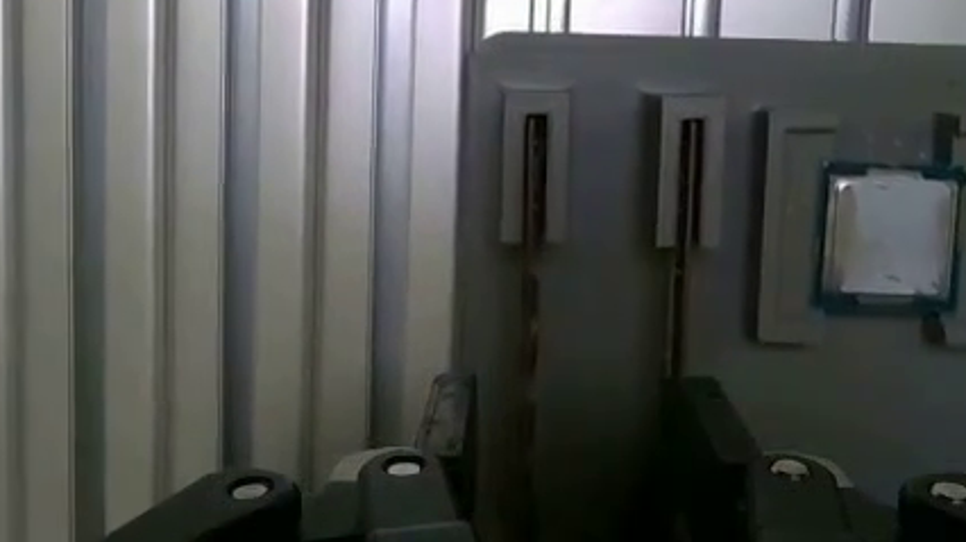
<question>The square silver chip stays where it is. Does the ram need to be moved left or right to reach it?</question>
<answer>right</answer>
<question>Up or down in the image: which way must the ram move to reach the grey holder at column 602, row 91?</question>
<answer>up</answer>
<question>For reaching the square silver chip, does the grey holder at column 602, row 91 go up or down in the picture?</question>
<answer>down</answer>
<question>Is the square silver chip too wide to go between the gripper's fingers at their full opening of 0.01 m? Return a boolean.</question>
<answer>true</answer>
<question>To get to the grey holder at column 602, row 91 in this view, which way must the square silver chip slide, left or right?</question>
<answer>left</answer>
